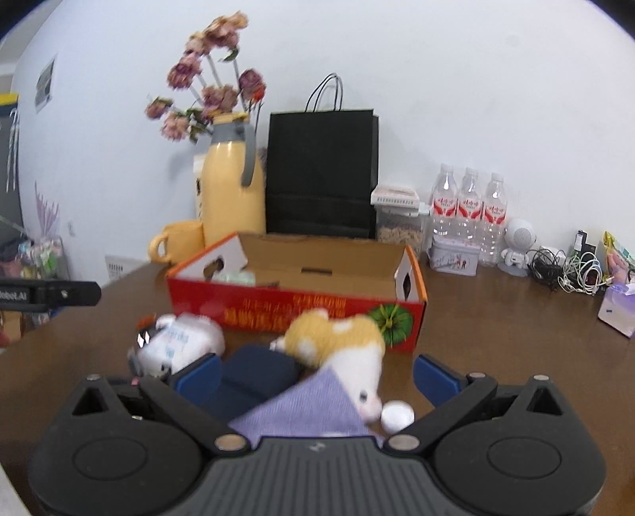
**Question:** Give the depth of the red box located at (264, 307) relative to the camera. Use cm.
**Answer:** Approx. 34.6 centimetres

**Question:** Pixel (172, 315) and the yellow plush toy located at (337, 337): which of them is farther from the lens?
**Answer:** Pixel (172, 315)

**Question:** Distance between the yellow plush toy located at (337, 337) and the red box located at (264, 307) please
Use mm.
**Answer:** Approx. 108 millimetres

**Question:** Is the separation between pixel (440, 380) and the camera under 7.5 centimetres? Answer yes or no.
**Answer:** No

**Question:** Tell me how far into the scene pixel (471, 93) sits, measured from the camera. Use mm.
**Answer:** Approx. 530 millimetres

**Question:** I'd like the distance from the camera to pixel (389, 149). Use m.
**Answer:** Approx. 0.657 metres

